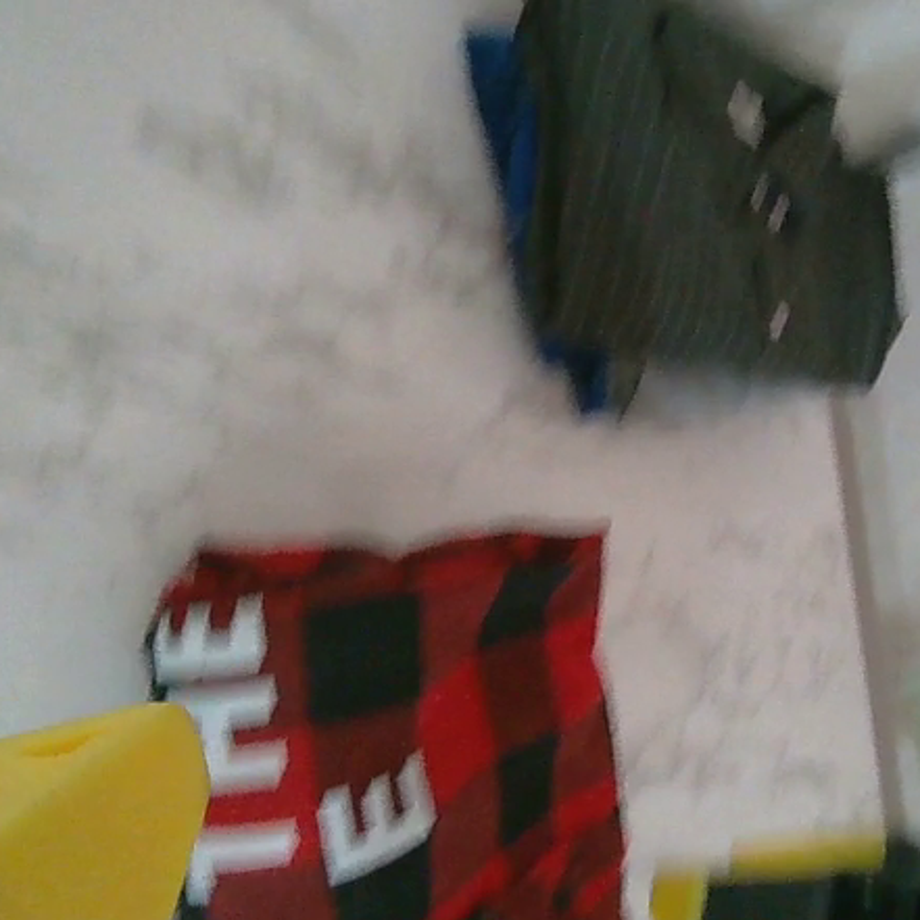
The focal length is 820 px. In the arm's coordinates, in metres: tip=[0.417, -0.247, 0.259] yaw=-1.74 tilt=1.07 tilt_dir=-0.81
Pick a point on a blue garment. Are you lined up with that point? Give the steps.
Blue garment: at (499, 126)
Spot straight below the gripper: (25, 718)
Offset right in the picture ≈ 0.163 m
Offset up in the picture ≈ 0.309 m
Picture right, in the arm's axes = (cos(yaw), sin(yaw)) = (cos(-1.74), sin(-1.74)) = (-0.168, -0.986)
Picture up, in the arm's axes = (-sin(yaw), cos(yaw)) = (0.986, -0.168)
Move = offset right * picture right + offset up * picture up = 0.163 * (-0.168, -0.986) + 0.309 * (0.986, -0.168) = (0.277, -0.213) m
Target = tip + move = (0.417, -0.247) + (0.277, -0.213) = (0.694, -0.460) m
Distance to move = sqrt(0.277^2 + (-0.213)^2) = 0.349 m
Lined up (within 0.02 m)? 0.349 >= 0.02, so no
